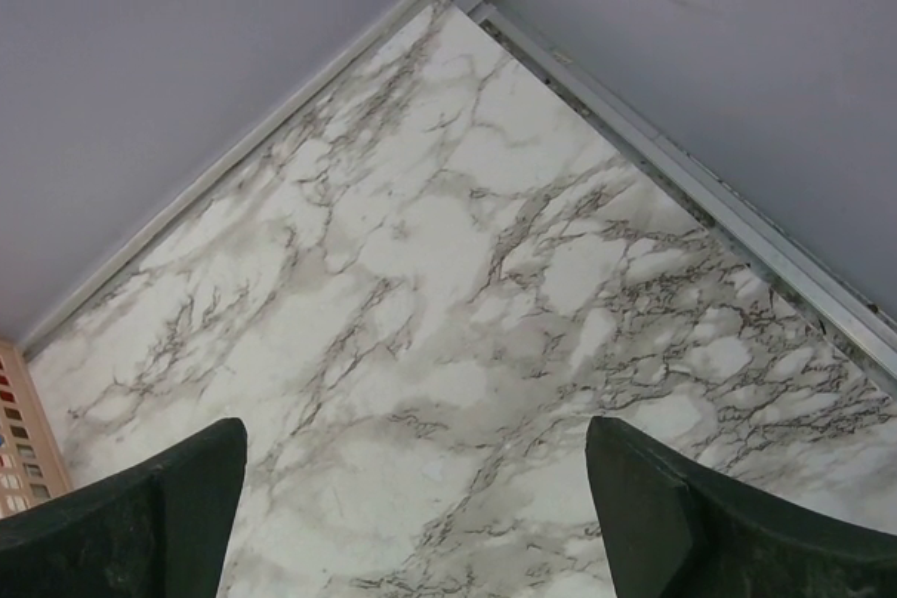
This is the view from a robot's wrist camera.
If the hand keeps moving straight where it points, how far until the fingertips are level with the orange plastic organiser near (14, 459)? Answer in cm.
Answer:
14
left/right distance from the fingertips to the orange plastic organiser
Answer in cm.
Answer:
left: 32
